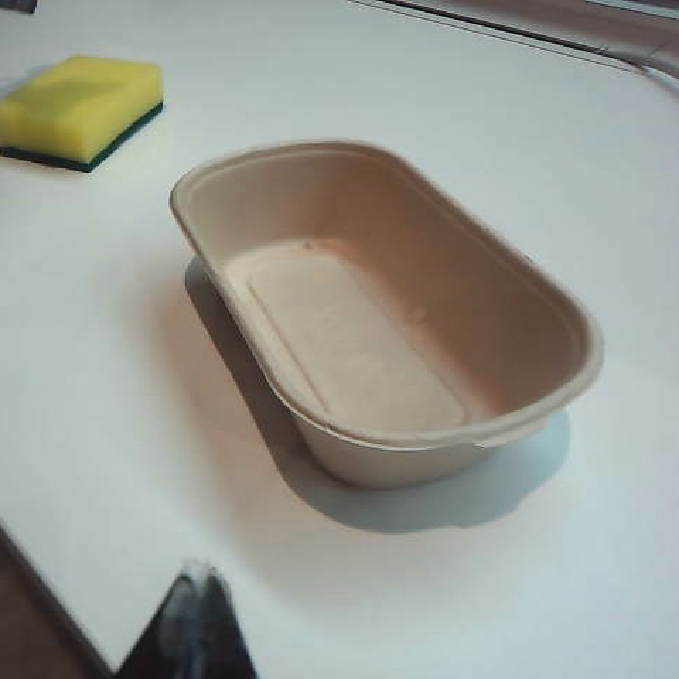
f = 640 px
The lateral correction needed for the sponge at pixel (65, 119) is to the left.
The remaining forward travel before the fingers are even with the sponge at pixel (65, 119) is 13.0 inches.
